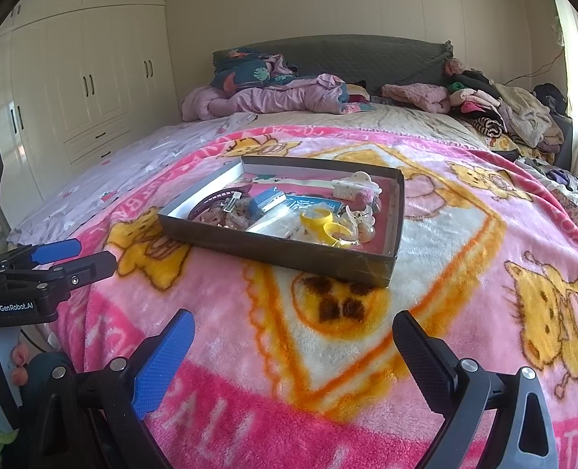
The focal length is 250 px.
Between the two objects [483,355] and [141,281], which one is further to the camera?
[141,281]

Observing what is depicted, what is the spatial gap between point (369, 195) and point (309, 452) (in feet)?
0.925

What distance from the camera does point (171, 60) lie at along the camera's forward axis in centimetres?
215.5

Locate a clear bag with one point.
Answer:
(273,220)

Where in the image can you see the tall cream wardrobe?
[87, 70]

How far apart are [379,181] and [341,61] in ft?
6.073

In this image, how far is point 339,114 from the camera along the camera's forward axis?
3.755ft

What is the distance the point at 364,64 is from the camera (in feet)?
5.148

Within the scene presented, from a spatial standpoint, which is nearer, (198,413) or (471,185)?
(198,413)

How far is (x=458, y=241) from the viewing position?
25.5 cm

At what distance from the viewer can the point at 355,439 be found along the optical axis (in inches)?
4.68

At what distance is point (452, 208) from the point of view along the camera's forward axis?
322 mm

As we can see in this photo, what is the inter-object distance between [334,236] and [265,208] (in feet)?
0.322

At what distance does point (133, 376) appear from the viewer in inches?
2.27

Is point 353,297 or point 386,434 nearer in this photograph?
point 386,434

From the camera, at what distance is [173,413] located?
14.4 centimetres

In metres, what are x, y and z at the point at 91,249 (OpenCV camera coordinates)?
(-0.358, 0.023, 0.339)

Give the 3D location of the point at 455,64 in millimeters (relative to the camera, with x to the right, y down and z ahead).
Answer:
(1264, -1333, 1211)

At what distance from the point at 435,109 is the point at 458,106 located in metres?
0.191
